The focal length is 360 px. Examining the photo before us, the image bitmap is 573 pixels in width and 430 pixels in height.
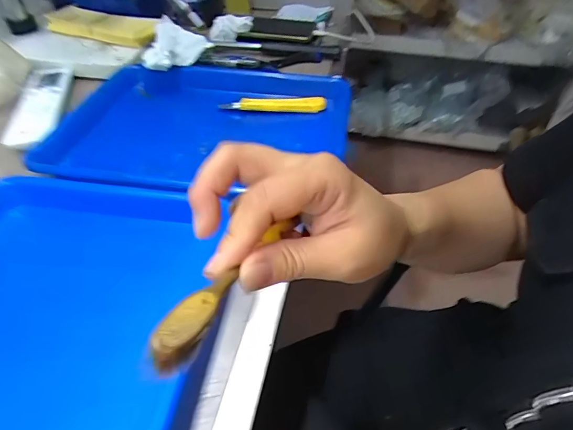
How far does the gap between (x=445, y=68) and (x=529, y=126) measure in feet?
1.34

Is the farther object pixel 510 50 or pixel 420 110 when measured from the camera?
pixel 420 110

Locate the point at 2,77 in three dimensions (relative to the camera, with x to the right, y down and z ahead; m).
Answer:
(-0.367, -0.178, 0.472)

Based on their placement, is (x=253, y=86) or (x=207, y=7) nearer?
(x=253, y=86)

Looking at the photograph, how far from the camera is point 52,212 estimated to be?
347 mm

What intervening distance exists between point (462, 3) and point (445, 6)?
0.08 meters

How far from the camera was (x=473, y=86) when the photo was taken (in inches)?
53.93

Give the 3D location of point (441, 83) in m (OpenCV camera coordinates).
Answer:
(0.649, -0.553, 1.528)

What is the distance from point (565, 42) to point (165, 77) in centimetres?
133.7

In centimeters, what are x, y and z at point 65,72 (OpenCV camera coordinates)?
(-32.6, -21.0, 53.8)

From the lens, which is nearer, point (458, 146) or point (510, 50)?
point (510, 50)

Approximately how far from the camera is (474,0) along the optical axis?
135.3 centimetres

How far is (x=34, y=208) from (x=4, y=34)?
1.516 feet

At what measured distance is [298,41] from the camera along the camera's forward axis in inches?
24.52

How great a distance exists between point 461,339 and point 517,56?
1.26m

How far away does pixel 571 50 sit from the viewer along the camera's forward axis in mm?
1193

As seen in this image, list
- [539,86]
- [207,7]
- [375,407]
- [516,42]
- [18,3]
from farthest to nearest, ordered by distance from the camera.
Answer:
[539,86] → [516,42] → [207,7] → [18,3] → [375,407]

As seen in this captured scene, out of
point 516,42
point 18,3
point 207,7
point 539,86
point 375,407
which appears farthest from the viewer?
point 539,86

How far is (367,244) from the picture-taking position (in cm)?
17.5

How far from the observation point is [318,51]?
597 millimetres

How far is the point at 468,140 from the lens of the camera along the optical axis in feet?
4.86

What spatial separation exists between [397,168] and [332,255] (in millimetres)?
1411

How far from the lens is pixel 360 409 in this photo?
0.34 metres
